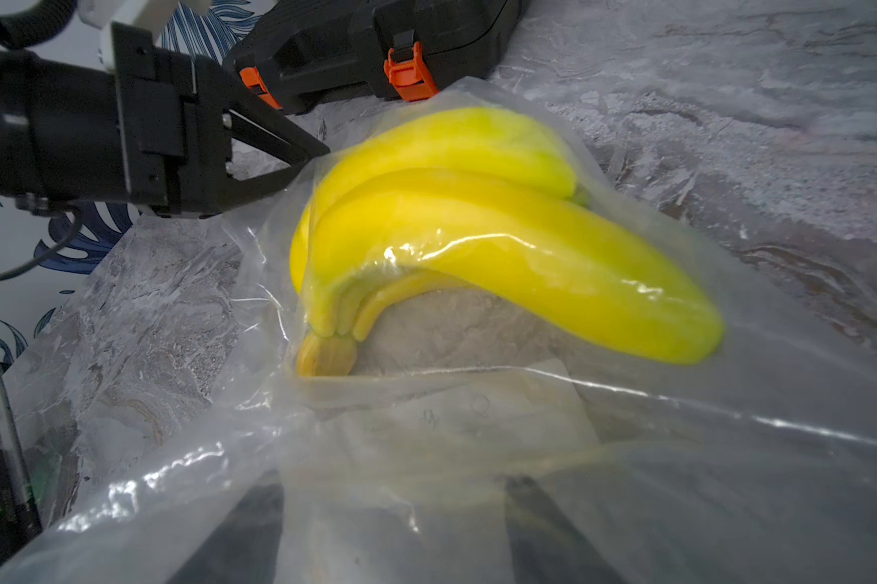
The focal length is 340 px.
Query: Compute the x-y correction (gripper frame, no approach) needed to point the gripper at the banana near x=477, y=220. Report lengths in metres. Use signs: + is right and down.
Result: +0.030, -0.054
